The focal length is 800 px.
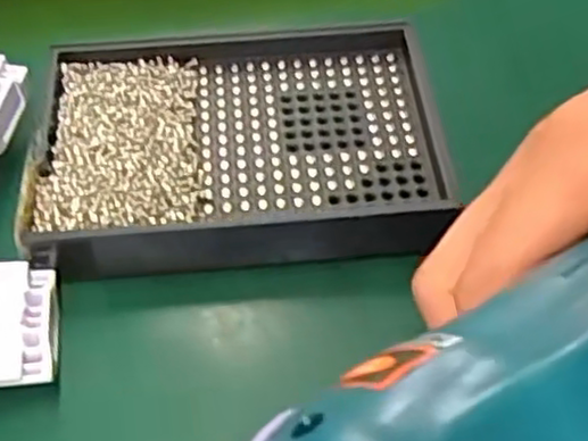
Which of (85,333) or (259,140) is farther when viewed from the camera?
(259,140)

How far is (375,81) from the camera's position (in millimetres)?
297

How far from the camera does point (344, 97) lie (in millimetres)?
292

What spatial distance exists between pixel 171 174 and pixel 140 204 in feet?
0.051

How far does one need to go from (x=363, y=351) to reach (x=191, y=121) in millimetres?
103

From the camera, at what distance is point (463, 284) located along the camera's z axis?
18.6cm

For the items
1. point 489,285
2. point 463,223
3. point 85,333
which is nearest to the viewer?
point 489,285

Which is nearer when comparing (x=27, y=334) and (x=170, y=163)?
(x=27, y=334)

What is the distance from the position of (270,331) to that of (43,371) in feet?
0.219

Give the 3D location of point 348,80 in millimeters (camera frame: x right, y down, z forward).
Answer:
(20, -52, 297)

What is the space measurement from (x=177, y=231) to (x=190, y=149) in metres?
0.039

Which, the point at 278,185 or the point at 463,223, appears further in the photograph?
the point at 278,185

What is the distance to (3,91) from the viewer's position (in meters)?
0.273

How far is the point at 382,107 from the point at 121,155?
9.5 centimetres

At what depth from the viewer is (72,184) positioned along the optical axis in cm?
26.2

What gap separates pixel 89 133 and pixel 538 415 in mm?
205

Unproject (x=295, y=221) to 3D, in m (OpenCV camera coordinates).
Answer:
(0.000, 0.000, 0.246)

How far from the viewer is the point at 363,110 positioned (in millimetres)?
287

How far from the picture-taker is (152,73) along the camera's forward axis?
29.4 cm

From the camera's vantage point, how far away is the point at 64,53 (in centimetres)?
29.1

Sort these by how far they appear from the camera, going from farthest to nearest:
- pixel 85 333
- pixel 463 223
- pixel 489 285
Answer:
pixel 85 333 → pixel 463 223 → pixel 489 285

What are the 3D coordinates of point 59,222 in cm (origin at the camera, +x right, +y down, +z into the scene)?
(-7.5, 0.1, 25.6)

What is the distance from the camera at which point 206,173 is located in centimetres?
26.8
